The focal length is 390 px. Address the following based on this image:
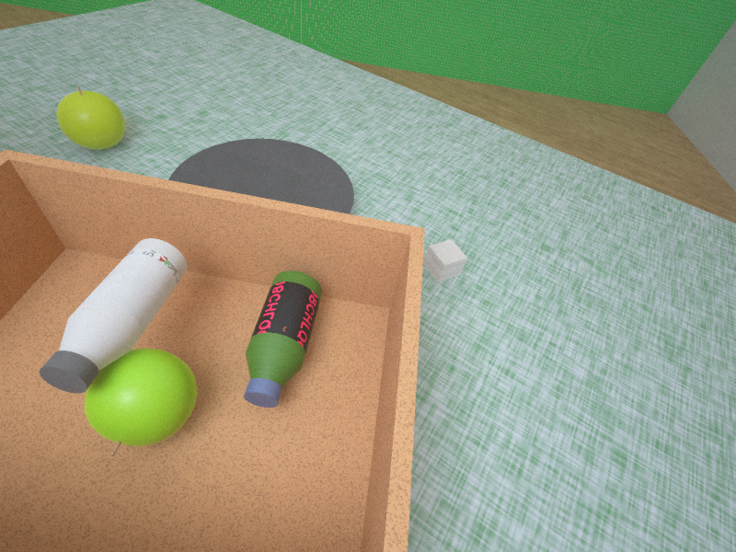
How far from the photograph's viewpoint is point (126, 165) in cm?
56.1

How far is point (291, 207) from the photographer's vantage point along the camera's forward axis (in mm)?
368

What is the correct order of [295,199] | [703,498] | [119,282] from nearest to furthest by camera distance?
[119,282]
[703,498]
[295,199]

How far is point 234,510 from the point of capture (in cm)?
30.7

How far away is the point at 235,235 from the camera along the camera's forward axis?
39.6 centimetres

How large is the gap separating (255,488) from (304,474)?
0.040 m

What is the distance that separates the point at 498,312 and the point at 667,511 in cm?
23.5

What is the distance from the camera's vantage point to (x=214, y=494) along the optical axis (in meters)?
0.312

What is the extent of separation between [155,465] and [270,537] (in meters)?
0.110

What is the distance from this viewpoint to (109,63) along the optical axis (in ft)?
2.443

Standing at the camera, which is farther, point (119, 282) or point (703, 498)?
point (703, 498)

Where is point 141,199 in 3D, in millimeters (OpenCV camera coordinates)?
(-216, -73, 376)

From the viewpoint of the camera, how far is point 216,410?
0.354 meters

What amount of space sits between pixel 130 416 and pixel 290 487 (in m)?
0.135

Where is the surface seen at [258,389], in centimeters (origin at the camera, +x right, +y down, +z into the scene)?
(-9.2, 9.5, 32.9)

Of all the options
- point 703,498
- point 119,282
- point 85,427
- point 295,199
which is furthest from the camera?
point 295,199

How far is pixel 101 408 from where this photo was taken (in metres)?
0.279

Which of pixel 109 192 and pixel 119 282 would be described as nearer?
pixel 119 282

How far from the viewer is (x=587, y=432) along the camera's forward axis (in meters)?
0.390

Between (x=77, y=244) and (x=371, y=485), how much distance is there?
404mm

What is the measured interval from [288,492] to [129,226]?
30.4cm

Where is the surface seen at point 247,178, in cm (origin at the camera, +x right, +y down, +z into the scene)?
(-17.5, -14.0, 57.0)

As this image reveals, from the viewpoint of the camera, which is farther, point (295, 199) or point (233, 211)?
point (295, 199)
